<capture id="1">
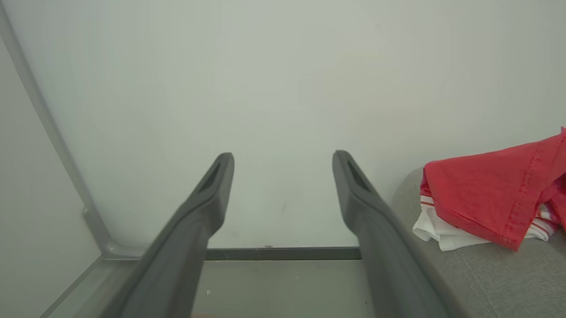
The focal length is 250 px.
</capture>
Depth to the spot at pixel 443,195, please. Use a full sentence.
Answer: The z-distance from the camera to the spot at pixel 443,195 is 32.7 centimetres.
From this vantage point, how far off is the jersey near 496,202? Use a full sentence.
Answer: The camera is separated from the jersey near 496,202 by 27.8 centimetres.
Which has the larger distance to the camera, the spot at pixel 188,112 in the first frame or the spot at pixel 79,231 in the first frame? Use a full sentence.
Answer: For the spot at pixel 188,112 in the first frame versus the spot at pixel 79,231 in the first frame, the deeper object is the spot at pixel 79,231 in the first frame.
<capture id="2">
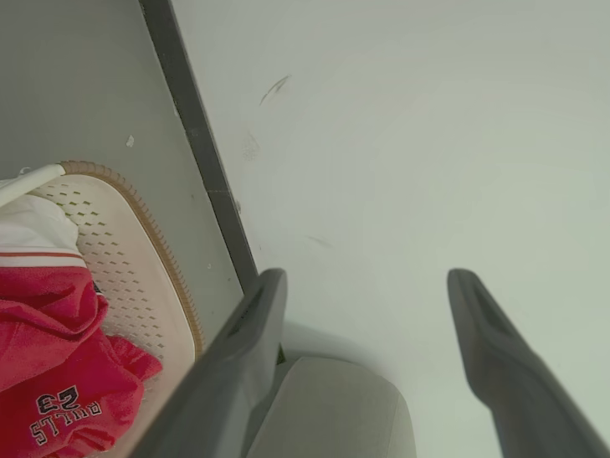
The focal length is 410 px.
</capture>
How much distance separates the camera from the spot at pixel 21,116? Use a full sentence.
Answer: The scene depth at the spot at pixel 21,116 is 47.3 centimetres.
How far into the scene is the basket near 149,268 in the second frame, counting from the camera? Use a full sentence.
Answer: From where the picture was taken, the basket near 149,268 in the second frame is about 45.8 centimetres away.
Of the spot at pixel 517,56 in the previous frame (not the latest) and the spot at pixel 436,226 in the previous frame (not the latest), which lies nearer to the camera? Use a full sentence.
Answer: Between the spot at pixel 517,56 in the previous frame (not the latest) and the spot at pixel 436,226 in the previous frame (not the latest), the one that comes first in depth is the spot at pixel 436,226 in the previous frame (not the latest).
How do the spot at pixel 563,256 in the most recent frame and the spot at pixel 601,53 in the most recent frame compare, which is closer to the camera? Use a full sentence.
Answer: Between the spot at pixel 563,256 in the most recent frame and the spot at pixel 601,53 in the most recent frame, the one that comes first in depth is the spot at pixel 601,53 in the most recent frame.
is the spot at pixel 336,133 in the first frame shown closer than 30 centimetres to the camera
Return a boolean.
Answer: False
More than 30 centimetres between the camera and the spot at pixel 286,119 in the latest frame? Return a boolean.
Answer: True
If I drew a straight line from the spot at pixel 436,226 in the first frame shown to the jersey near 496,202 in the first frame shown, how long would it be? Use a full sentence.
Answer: From the spot at pixel 436,226 in the first frame shown to the jersey near 496,202 in the first frame shown it is 8.4 centimetres.
